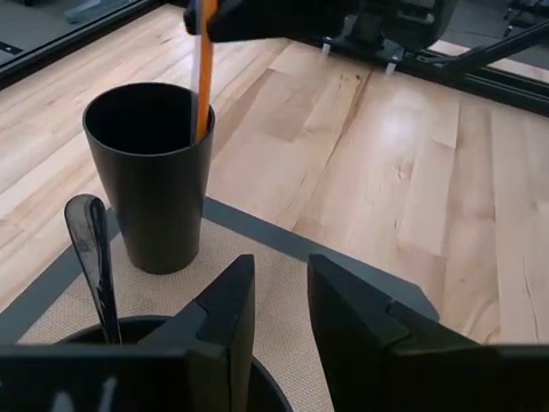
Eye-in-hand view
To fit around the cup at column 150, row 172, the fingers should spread 67 millimetres.
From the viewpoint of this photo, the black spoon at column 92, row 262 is 185 millimetres away.
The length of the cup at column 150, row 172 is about 138 millimetres.
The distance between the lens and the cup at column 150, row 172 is 208 millimetres.
